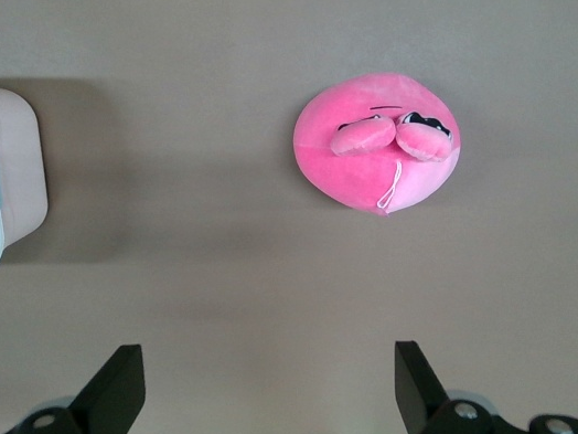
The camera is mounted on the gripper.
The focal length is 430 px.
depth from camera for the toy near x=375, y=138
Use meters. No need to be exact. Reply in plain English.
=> The range from the camera to the toy near x=375, y=138 is 0.38m.
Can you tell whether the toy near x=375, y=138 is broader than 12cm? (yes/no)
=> yes
